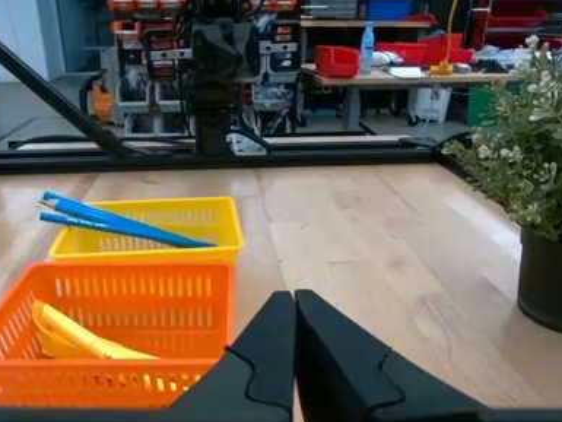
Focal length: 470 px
Relative to the camera, the surface at (384, 308) sits at a depth of 0.399 m.
Taking depth into account, the surface at (340, 377) and the surface at (243, 227) are 0.473 m apart.
From the camera's viewpoint, the farther of the surface at (240, 383) and the surface at (226, 53) is the surface at (226, 53).
Looking through the camera, the surface at (243, 227) is about 0.536 m away.
The 3D distance between the surface at (226, 53) and the surface at (384, 308) comes to 0.320 m.
Seen from the camera, the surface at (10, 225) lies at a depth of 0.521 m.
